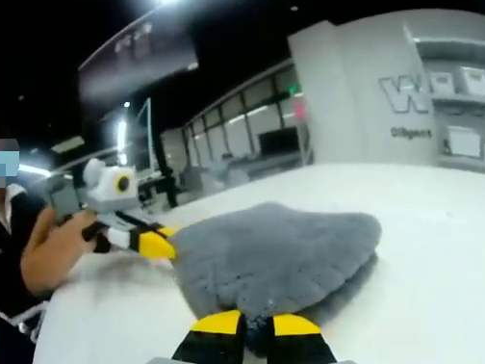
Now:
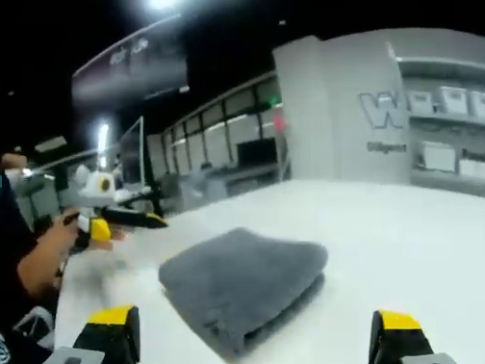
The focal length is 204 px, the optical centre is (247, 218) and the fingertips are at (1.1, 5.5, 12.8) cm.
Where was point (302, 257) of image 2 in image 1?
[350, 230]
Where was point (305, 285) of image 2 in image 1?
[358, 263]
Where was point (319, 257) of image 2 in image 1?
[373, 230]
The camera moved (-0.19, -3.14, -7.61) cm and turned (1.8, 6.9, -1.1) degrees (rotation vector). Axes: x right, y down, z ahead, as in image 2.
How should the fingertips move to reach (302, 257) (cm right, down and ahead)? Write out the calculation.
Same point in image 1: (350, 230)
Lens distortion: large, but it has little effect on this depth
With the camera's turn undone = (350, 230) rotated by (-1.8, -6.9, 1.1) degrees = (321, 237)
Parallax in y = 237 - 257 = -20 px
Pixels from centre = 237 - 218 = 19 px
Depth = (focal length × move down - pixels from centre × move ahead) / parallax = (204 × (-3.14) - 19 × (-7.61)) / (-20) = (-640.56 - (-144.59)) / (-20) = -495.97 / (-20) = 24.8 cm
Right of the camera ≈ 6.8 cm
Down from the camera ≈ 4.9 cm
From the fingertips = (right, down, depth) - fingertips = (6.8, 4.9, 24.8) - (1.1, 5.5, 12.8) = (5.7, -0.6, 12.0) cm
Is that point where the fingertips would close? no
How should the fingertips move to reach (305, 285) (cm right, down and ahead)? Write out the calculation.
Same point in image 1: (358, 263)
Lens distortion: too large to triangulate
Depth ≈ 21.5 cm
Right of the camera ≈ 6.5 cm
Down from the camera ≈ 7.5 cm
From the fingertips = (right, down, depth) - fingertips = (6.5, 7.5, 21.5) - (1.1, 5.5, 12.8) = (5.4, 2.0, 8.7) cm
Is that point where the fingertips would close? no
